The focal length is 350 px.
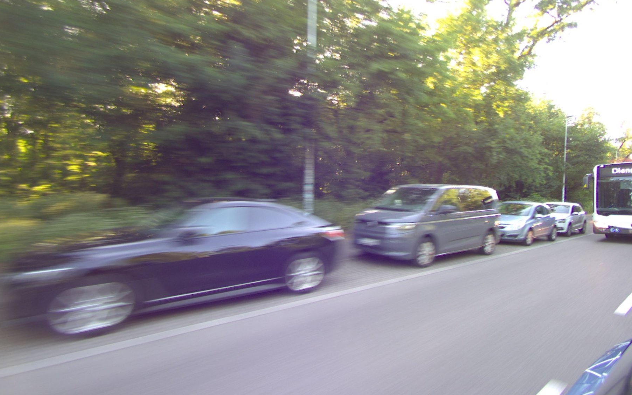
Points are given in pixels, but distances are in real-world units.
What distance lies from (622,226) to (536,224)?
3.83m

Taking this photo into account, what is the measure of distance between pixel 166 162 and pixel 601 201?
1645cm

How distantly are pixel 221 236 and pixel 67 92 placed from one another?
427 cm

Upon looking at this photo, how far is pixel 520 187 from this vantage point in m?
29.7

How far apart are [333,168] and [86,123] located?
300 inches

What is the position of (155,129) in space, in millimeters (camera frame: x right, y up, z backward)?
(-3767, 1544, -8182)

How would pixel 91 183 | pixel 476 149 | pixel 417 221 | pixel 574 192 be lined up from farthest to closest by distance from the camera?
pixel 574 192, pixel 91 183, pixel 476 149, pixel 417 221

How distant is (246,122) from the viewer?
27.9 feet

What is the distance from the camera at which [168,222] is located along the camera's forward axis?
465cm

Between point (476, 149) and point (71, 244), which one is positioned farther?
point (476, 149)

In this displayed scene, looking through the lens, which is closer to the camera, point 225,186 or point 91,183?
point 225,186

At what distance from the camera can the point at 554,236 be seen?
43.3 feet

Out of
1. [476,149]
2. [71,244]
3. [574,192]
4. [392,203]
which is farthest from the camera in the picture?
[574,192]

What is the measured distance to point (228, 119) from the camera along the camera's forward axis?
8623 millimetres

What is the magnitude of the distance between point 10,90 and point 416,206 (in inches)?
322

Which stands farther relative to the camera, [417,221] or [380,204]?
[380,204]

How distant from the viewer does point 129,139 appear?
8278mm

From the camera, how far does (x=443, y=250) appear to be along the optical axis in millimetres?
8140

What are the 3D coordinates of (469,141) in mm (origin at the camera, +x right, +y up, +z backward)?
(8607, 3009, -19434)

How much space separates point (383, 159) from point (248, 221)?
18.2m

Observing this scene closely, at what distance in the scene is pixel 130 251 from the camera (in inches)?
153

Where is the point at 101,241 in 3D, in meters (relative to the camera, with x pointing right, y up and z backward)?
(-2.46, -0.49, -3.99)

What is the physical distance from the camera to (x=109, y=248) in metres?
3.88
